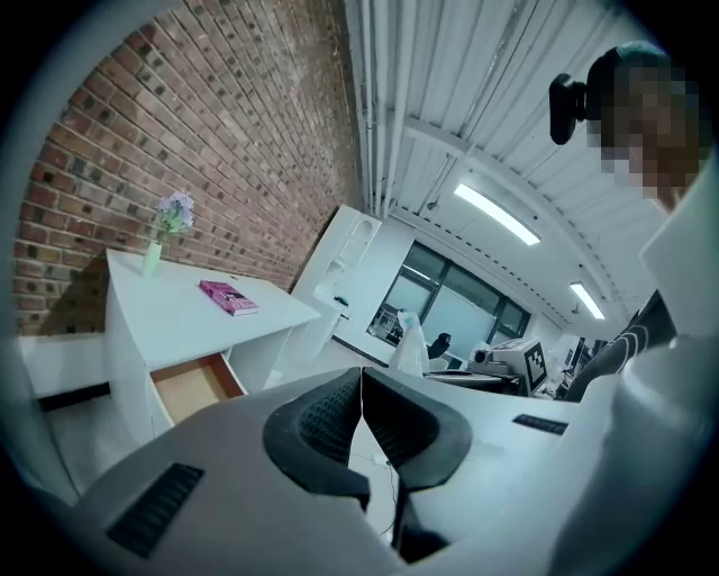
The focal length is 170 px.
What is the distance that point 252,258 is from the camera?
120.8cm

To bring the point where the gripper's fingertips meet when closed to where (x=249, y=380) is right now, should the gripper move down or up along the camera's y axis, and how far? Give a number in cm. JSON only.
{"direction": "down", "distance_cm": 67.3}

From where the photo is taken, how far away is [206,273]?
0.77 meters

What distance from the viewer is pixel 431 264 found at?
11.754 ft

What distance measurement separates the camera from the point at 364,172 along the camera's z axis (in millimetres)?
2247

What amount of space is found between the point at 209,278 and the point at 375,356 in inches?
123.68

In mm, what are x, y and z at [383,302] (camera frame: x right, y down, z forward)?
(489, 343, 3538)

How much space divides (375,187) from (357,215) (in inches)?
31.11

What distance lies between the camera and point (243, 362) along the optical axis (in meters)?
1.07

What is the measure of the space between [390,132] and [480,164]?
1.01m

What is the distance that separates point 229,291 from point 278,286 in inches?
44.97

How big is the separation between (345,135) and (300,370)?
2603 mm

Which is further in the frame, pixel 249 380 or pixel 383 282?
pixel 383 282

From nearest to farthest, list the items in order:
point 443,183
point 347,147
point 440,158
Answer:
point 347,147 → point 440,158 → point 443,183

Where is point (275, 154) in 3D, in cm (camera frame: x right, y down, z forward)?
(-55.1, -85.5, 87.5)

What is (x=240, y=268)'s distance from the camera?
1.14 m

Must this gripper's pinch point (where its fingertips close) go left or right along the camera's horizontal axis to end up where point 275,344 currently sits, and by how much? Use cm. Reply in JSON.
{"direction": "left", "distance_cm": 58.5}

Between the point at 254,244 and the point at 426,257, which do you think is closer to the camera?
the point at 254,244

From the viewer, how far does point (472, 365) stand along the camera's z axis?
223 mm

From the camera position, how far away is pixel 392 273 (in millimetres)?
3312

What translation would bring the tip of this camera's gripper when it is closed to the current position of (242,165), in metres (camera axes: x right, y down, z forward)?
(-0.672, -0.727, 0.609)

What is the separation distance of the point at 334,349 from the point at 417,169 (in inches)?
128.97

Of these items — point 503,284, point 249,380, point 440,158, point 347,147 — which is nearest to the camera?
point 249,380

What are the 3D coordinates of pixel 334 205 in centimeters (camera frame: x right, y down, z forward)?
(-33.9, -104.1, 205.7)

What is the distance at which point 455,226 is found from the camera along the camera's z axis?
294.6 cm

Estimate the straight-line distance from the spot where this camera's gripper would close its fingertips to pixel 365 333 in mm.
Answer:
3317
